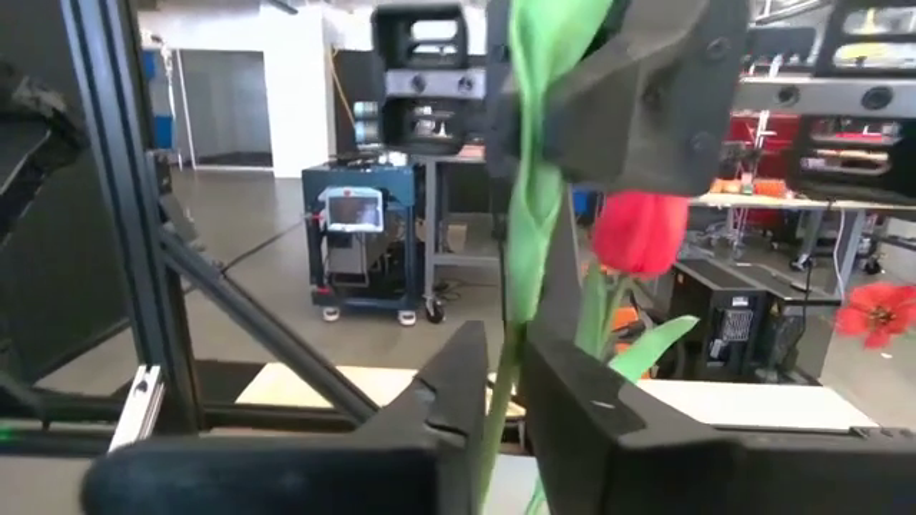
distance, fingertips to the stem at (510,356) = 0.7 cm.
